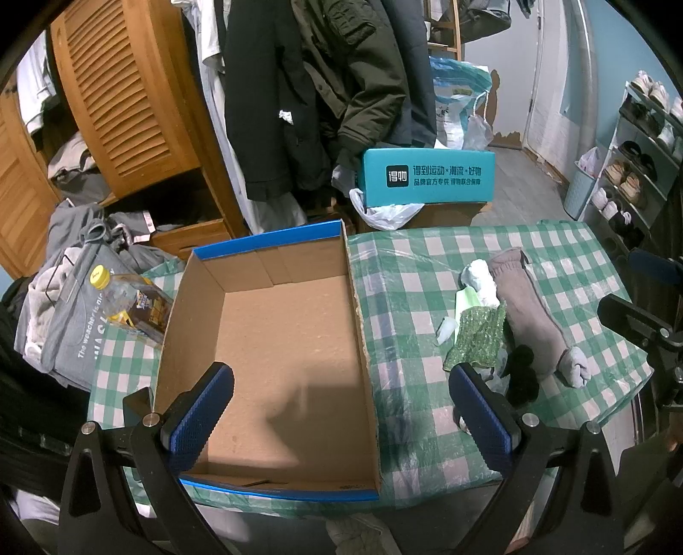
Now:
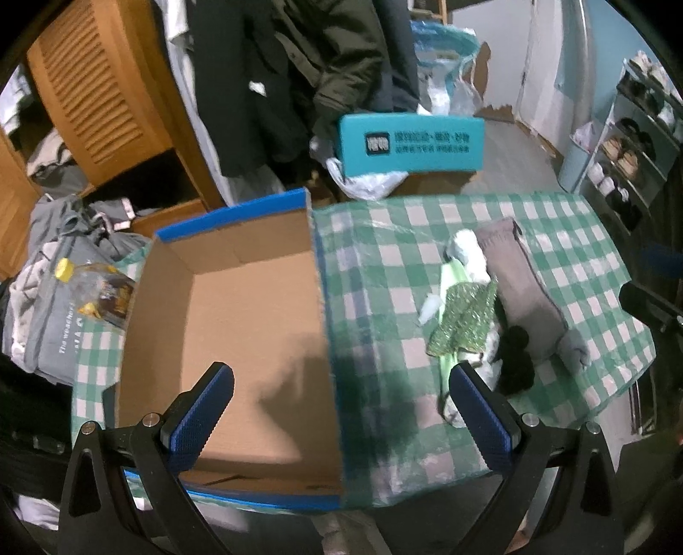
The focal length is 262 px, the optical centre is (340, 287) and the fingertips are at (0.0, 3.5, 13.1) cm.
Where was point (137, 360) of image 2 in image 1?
[172, 370]
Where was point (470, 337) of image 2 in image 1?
[483, 354]
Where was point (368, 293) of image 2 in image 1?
[392, 315]
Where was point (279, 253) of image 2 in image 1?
[311, 277]
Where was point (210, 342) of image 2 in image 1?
[240, 355]
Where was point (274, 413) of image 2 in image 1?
[304, 421]
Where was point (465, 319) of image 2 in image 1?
[478, 339]
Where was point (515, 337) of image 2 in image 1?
[521, 355]
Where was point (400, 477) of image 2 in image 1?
[421, 479]
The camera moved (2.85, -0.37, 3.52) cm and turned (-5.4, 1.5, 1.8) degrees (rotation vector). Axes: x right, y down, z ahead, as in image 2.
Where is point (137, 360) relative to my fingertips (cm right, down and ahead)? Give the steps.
In image 1: (172, 370)
Lens distortion: too large to triangulate
Estimated depth ≈ 22.2 cm
Right of the camera ≈ -22.9 cm
Down from the camera ≈ 8.3 cm
From the fingertips = (right, down, depth) − fingertips = (-22.9, 8.3, 22.2) − (0.0, 3.5, 13.1) = (-22.9, 4.8, 9.1) cm
Would closing now pinch that exact spot? no
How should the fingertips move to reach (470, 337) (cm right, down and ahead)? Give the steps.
In image 1: (483, 354)
Lens distortion: too large to triangulate
Estimated depth ≈ 24.2 cm
Right of the camera ≈ 13.4 cm
Down from the camera ≈ 5.1 cm
From the fingertips = (right, down, depth) − fingertips = (13.4, 5.1, 24.2) − (0.0, 3.5, 13.1) = (13.4, 1.6, 11.1) cm
Would closing now pinch that exact spot? no
